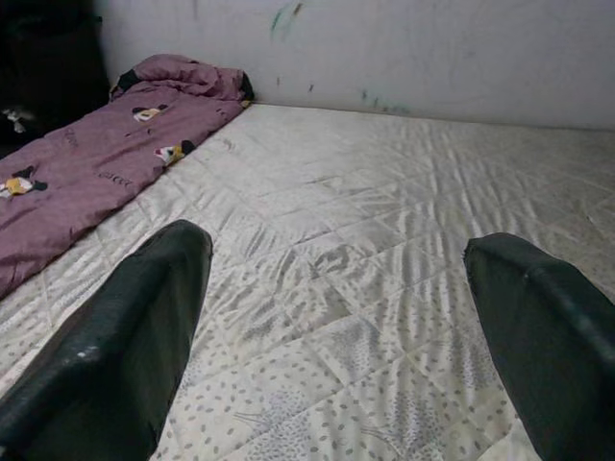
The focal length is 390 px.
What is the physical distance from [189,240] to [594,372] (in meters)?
0.077

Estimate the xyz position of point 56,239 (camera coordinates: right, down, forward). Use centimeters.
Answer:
(-44.4, 2.0, 70.0)

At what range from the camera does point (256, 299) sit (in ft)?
1.973

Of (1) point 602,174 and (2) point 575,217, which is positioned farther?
(1) point 602,174

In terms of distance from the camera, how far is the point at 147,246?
0.265 ft

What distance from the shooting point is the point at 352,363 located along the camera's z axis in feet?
1.654

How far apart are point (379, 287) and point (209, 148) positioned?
665 mm

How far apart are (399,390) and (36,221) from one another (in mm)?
712

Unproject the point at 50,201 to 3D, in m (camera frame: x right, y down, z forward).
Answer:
(-0.524, -0.056, 0.807)

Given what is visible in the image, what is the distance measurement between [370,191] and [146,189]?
50.6cm

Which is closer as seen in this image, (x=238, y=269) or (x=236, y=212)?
(x=238, y=269)

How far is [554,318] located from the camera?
0.067 m

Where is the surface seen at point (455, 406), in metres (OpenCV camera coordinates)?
(0.175, 0.208, 0.456)

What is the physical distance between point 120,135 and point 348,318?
33.36 inches

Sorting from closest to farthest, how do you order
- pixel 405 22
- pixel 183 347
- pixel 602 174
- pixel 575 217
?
pixel 183 347
pixel 575 217
pixel 602 174
pixel 405 22

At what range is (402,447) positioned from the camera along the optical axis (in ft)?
1.373

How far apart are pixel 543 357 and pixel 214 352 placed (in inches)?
19.57

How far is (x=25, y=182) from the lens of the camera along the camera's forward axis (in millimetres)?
880

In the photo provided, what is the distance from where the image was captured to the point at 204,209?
81.2 cm

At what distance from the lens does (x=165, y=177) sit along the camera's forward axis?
936 millimetres

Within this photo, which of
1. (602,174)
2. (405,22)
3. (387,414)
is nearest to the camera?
(387,414)

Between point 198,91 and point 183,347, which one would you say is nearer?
point 183,347

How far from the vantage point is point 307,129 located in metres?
1.184
